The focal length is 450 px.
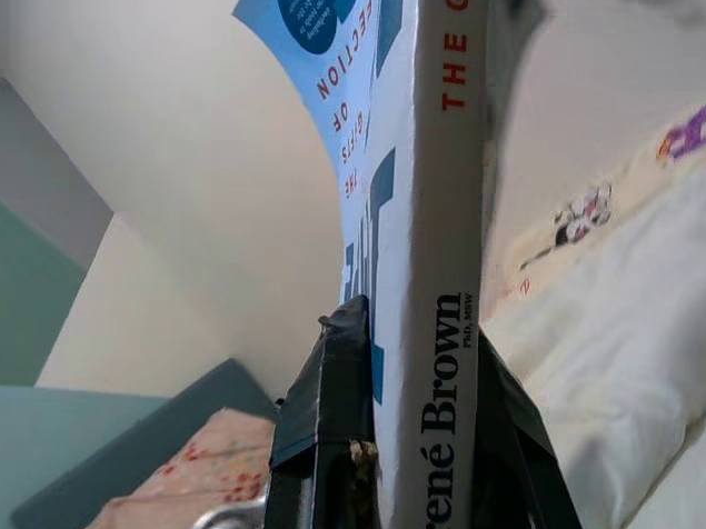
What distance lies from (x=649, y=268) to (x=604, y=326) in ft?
0.254

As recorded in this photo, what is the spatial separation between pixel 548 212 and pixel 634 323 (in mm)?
622

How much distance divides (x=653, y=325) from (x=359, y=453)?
0.437 metres

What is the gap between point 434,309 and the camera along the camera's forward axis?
62 millimetres

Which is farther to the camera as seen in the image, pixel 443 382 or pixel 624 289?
pixel 624 289

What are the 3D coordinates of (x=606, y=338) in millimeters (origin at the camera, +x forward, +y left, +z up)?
(447, -254, -74)

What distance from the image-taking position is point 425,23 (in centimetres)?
6.0

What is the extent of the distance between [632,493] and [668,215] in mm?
355

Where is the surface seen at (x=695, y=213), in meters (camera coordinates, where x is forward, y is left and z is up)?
(0.470, -0.362, 0.053)

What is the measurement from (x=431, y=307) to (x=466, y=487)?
25mm

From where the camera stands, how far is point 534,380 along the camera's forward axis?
484 mm

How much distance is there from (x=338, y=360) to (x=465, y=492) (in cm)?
2.7

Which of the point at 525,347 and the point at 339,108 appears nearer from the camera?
the point at 339,108

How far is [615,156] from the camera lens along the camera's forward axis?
893 millimetres

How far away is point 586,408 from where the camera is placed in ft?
1.261

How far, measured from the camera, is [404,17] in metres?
0.065

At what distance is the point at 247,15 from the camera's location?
183 millimetres

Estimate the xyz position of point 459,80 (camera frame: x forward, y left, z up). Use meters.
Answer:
(0.061, -0.015, 0.025)

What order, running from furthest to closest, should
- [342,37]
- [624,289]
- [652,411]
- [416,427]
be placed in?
[624,289] → [652,411] → [342,37] → [416,427]

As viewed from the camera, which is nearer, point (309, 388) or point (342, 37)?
point (309, 388)

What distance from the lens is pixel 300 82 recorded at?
0.578 feet

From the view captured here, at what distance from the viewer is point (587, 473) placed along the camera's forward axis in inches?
12.21

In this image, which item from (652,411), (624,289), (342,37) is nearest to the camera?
(342,37)
